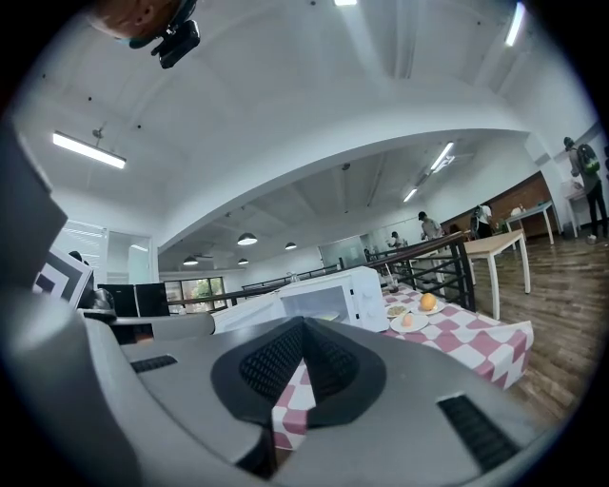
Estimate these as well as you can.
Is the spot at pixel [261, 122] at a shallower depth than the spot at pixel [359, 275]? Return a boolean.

false

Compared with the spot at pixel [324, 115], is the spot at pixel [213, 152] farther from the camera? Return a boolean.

true

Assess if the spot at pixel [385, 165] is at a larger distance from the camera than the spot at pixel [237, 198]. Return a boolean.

true

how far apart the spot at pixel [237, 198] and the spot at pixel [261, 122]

131 cm

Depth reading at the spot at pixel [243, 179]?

170 cm

